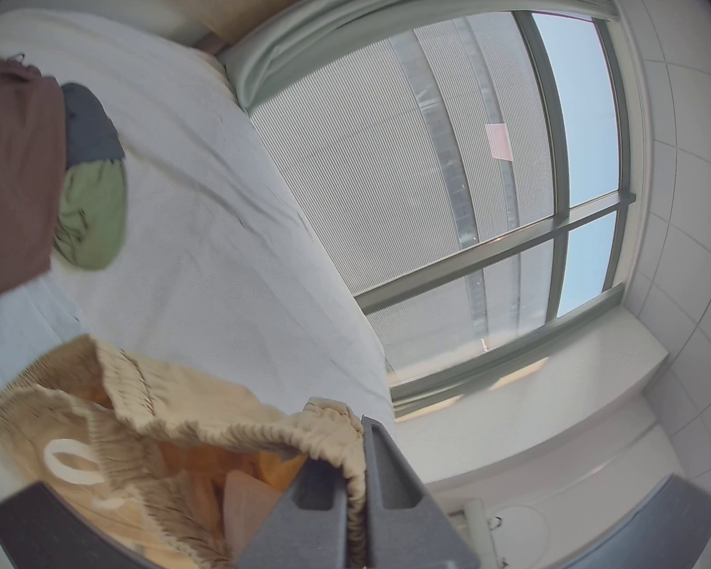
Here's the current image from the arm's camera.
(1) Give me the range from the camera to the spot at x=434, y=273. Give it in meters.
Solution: Roughly 1.465 meters.
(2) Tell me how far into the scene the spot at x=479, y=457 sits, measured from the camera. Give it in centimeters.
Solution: Its depth is about 137.1 centimeters.
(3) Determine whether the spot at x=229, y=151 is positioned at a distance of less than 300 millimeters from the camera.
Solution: No
